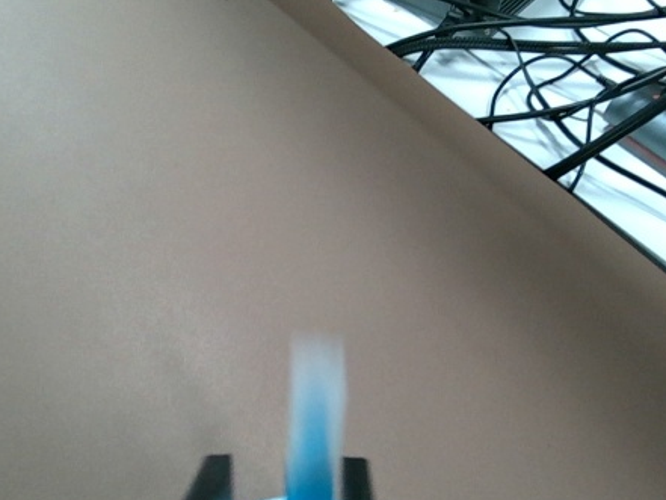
Question: camera to the blue marker distance pls
Answer: about 6 inches

Question: Identify the one closer to the camera: pixel (11, 104) or pixel (333, 17).
Answer: pixel (11, 104)

